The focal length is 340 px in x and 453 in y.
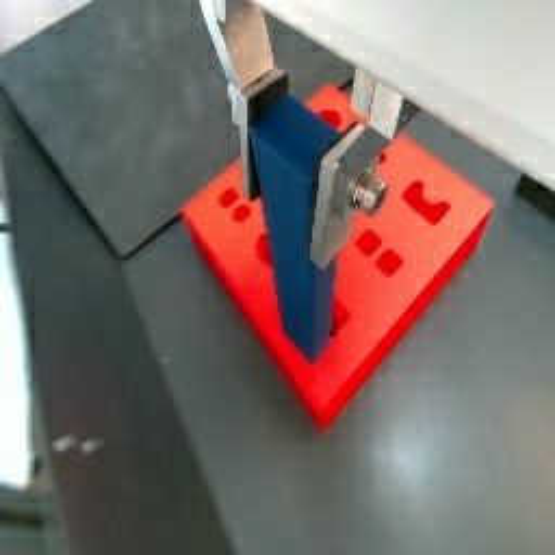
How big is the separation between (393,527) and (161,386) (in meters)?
0.23

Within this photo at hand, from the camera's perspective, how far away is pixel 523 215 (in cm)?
36.8

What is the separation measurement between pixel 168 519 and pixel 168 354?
149mm

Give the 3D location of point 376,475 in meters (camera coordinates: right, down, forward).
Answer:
(0.089, 0.124, 0.285)

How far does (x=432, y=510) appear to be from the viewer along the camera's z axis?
268 mm

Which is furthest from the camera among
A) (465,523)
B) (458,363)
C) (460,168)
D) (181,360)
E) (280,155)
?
(460,168)

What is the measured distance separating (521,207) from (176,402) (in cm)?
40.4

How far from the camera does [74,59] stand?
0.39 m

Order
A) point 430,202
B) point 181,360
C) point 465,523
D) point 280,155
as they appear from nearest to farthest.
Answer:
point 280,155 → point 465,523 → point 430,202 → point 181,360

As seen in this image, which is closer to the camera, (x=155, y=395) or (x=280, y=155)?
(x=280, y=155)

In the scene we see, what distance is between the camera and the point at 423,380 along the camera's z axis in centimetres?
31.1

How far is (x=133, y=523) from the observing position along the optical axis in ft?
0.68

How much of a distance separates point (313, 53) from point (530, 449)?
17.01 inches

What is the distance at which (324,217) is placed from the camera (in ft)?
0.42

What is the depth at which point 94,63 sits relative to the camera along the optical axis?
1.295 feet

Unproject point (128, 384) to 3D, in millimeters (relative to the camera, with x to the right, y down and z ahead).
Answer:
(-123, 68, 292)

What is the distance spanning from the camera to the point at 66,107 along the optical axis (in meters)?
0.39

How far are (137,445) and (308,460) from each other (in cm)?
14.3

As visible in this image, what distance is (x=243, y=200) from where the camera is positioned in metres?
0.37

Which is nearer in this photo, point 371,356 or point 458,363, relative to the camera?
point 371,356

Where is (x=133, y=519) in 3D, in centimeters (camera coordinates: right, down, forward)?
(-8.6, 11.2, 21.0)

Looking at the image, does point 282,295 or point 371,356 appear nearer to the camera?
point 282,295

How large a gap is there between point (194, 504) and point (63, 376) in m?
0.12
